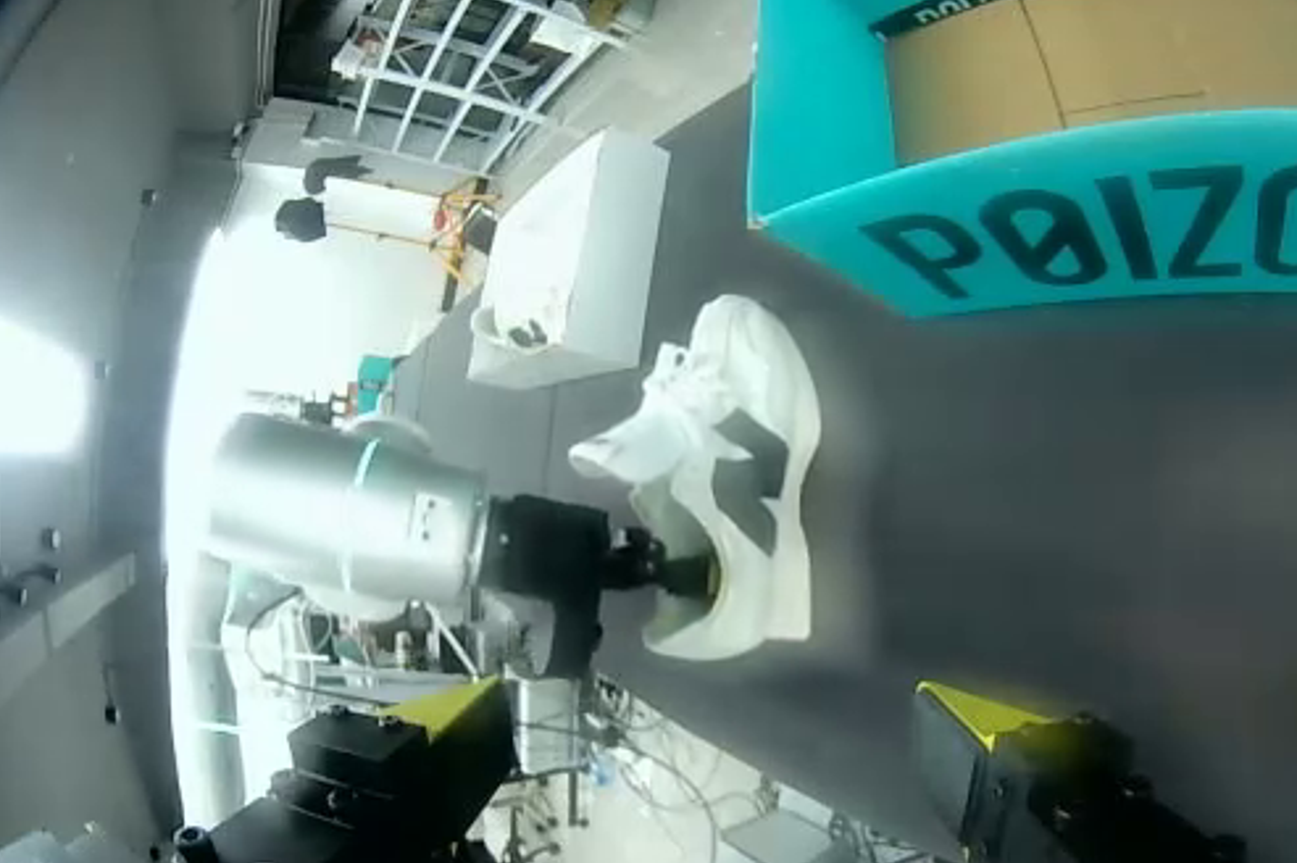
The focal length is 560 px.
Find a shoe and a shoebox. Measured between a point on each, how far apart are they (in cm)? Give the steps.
Shoe: at (716, 451), depth ≈ 39.1 cm
Shoebox: at (1056, 77), depth ≈ 25.1 cm
Gap in the image plane ≈ 35.1 cm
Depth gap = 39.1 - 25.1 = 14.0 cm
Distance = √(gap in the image plane² + depth gap²) = √(35.1² + 14.0²) = 37.8 cm
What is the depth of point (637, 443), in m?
0.364
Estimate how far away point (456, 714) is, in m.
0.087
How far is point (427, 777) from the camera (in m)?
0.075
